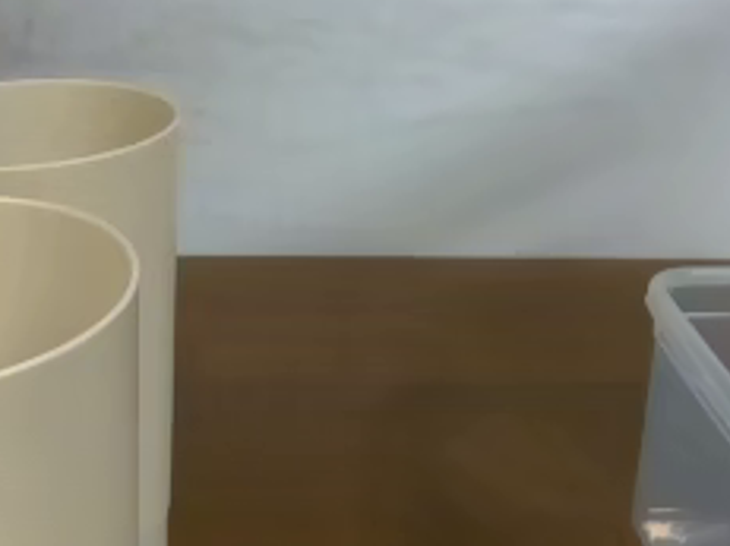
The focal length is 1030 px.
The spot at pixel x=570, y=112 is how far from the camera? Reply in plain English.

In this image, the depth of the spot at pixel x=570, y=112 is roughly 24.5 inches.

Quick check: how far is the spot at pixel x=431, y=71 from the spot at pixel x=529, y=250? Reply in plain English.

The 3D distance between the spot at pixel x=431, y=71 and the spot at pixel x=529, y=250 comes to 5.1 inches.

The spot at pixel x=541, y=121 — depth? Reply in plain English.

The picture puts the spot at pixel x=541, y=121 at a depth of 24.5 inches.

